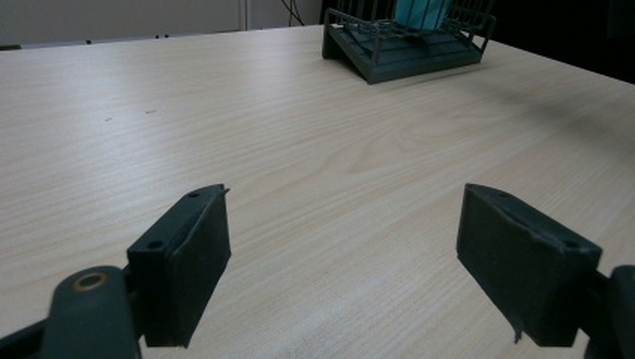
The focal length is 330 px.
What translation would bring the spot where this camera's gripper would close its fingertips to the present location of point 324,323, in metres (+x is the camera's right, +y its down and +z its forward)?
(-0.007, 0.058, 0.033)

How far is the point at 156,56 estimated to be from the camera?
14.90 inches

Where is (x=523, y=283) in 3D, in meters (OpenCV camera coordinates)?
(0.047, 0.024, 0.074)

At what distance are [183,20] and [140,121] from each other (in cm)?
145.6

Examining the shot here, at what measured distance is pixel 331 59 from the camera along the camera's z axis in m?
0.43

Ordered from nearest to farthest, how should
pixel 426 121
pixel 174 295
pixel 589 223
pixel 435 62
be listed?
pixel 174 295 → pixel 589 223 → pixel 426 121 → pixel 435 62

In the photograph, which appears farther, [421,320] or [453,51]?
[453,51]

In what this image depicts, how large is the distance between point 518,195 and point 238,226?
0.20 meters

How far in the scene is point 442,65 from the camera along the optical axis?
0.43m

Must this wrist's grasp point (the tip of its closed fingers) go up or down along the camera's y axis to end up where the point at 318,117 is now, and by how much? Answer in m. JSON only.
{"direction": "up", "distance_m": 0.065}

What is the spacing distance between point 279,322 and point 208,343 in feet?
0.10

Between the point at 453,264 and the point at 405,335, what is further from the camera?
the point at 453,264

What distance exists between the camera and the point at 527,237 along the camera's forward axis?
0.07 m

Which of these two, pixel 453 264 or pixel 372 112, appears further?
pixel 372 112

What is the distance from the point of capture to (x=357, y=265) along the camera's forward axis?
0.571 feet

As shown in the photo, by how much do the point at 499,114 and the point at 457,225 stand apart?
206 mm

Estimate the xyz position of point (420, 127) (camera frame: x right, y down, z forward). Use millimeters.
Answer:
(96, -49, 306)

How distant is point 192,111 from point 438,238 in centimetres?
22.4

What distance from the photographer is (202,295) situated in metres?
0.08

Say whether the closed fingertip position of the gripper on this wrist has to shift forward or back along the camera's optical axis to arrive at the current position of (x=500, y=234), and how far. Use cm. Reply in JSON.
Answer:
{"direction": "back", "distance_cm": 3.3}

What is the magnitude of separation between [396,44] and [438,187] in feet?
0.85

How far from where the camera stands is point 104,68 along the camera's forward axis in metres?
0.34

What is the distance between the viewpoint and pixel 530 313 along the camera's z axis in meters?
0.07

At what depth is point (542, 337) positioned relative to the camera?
6.9 cm

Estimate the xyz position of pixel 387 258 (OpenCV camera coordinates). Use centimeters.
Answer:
(3.9, 4.3, 18.0)

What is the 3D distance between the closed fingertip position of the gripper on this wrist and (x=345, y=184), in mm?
114

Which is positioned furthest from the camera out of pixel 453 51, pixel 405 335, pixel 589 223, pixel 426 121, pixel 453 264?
pixel 453 51
